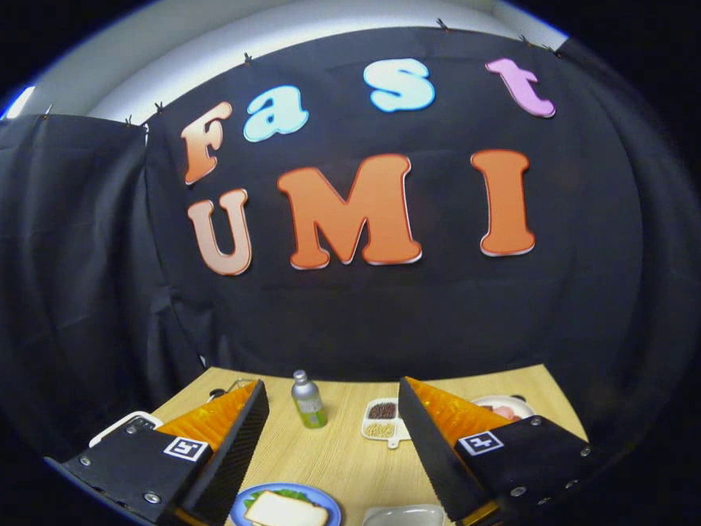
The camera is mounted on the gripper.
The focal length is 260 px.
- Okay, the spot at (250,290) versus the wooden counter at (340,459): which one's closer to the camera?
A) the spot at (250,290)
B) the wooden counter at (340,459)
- B
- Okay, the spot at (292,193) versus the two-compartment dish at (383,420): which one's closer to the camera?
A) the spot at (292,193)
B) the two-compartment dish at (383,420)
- B
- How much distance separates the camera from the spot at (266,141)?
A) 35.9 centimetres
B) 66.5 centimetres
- B
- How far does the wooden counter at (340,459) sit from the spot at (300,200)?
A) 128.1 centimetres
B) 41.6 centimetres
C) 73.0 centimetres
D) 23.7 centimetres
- C
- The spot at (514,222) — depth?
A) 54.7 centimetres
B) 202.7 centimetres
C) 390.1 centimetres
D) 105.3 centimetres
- A
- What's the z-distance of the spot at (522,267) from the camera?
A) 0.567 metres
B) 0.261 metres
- A
